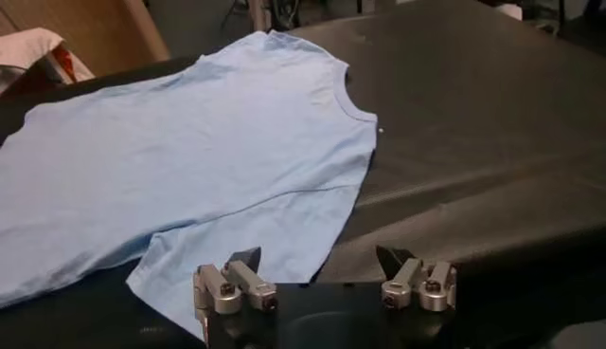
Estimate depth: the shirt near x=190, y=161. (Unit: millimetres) 383
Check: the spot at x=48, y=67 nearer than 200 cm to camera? yes
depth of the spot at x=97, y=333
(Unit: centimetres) 24.9
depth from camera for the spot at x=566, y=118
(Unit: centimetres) 35.8
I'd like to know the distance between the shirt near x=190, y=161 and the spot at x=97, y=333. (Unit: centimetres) 20.0
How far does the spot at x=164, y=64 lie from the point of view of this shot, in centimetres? 60.0
